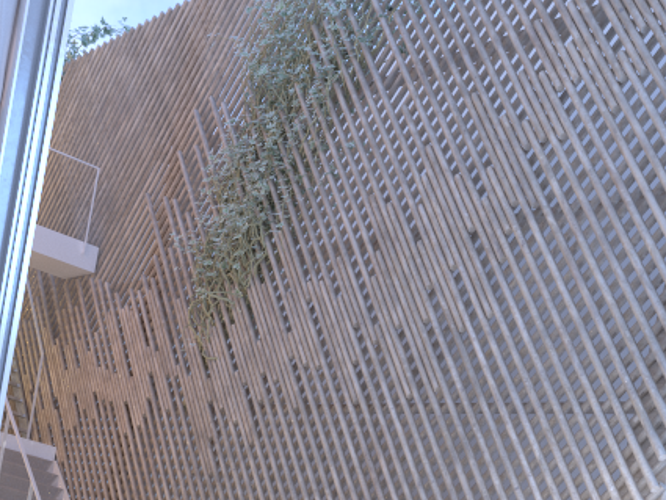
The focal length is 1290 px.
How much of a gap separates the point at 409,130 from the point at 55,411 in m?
3.87

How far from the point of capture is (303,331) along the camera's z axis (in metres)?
6.96

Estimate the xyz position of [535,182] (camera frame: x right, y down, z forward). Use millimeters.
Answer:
(815, -260, 5753)

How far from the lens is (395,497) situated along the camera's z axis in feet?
19.2

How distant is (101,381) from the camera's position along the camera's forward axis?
889cm

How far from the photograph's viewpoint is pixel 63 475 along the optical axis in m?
9.05

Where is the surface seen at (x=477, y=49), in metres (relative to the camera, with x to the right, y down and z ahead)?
(0.64, -0.80, 6.42)

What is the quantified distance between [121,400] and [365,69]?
257cm

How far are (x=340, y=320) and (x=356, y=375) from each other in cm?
33

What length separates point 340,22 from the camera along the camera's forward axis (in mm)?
7535

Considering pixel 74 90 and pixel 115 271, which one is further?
pixel 74 90

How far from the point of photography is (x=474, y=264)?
5.92 m

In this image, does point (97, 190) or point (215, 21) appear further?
point (97, 190)

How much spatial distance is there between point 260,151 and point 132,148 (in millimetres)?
1966

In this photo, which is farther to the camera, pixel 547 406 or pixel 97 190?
pixel 97 190

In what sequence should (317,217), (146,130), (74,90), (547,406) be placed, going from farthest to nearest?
1. (74,90)
2. (146,130)
3. (317,217)
4. (547,406)

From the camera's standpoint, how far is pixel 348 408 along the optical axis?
20.9 feet

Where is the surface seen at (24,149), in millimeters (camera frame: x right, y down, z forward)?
(-1122, -308, 5491)

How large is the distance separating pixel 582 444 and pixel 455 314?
1.29 meters

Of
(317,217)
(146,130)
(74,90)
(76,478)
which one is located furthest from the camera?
(74,90)

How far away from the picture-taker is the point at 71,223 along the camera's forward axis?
33.6ft

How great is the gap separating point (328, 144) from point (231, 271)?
3.05 feet

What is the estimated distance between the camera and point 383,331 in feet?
20.8
